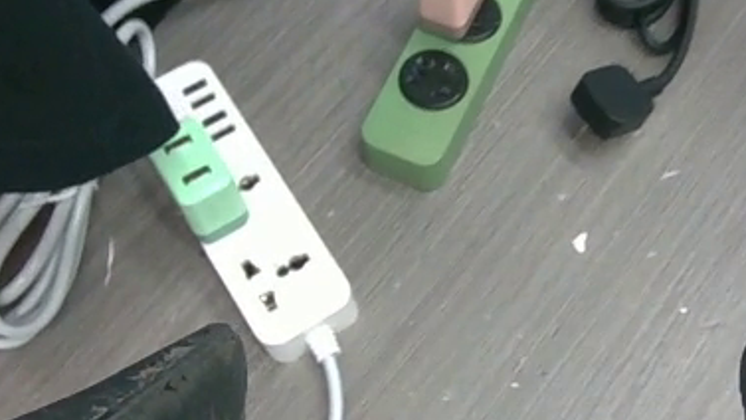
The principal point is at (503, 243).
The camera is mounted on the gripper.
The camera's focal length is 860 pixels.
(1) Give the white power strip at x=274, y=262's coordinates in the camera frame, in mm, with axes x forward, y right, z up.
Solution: [404, -108, -9]
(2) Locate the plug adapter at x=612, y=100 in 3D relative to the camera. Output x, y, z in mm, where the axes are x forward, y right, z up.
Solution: [435, 55, 73]
